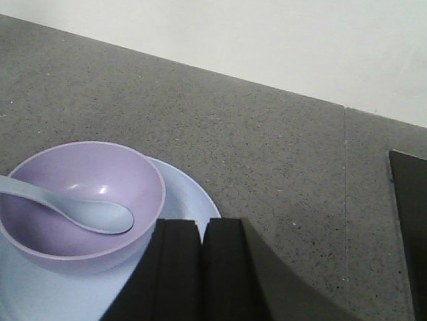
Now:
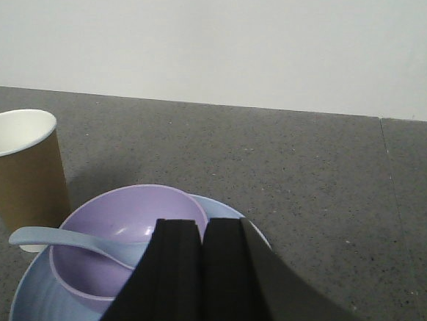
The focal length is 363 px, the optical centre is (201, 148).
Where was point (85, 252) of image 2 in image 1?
[33, 203]
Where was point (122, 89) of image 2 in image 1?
[93, 31]
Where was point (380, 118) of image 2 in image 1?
[345, 107]
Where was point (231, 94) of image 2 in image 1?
[206, 57]
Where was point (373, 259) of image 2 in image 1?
[314, 243]
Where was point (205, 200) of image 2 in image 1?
[165, 166]
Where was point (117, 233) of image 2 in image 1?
[69, 188]
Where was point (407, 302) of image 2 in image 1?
[337, 287]
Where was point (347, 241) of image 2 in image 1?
[294, 223]
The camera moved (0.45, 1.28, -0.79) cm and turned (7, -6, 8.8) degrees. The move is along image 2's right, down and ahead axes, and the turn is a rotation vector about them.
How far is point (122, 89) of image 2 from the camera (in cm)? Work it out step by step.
Same point in image 1: (93, 31)
Lens distortion: small
Without the rotation = (93, 31) rotated by (-7, 6, -8.8) degrees = (123, 95)
Disparity in y = 95 - 89 = 6 px, too small to triangulate
Depth ~ 72.1 cm
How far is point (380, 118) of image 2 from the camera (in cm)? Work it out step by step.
Same point in image 1: (345, 107)
Lens distortion: small
Without the rotation = (345, 107) rotated by (-7, 6, -8.8) degrees = (384, 125)
Disparity in y = 125 - 118 = 7 px, too small to triangulate
Depth ~ 58.7 cm
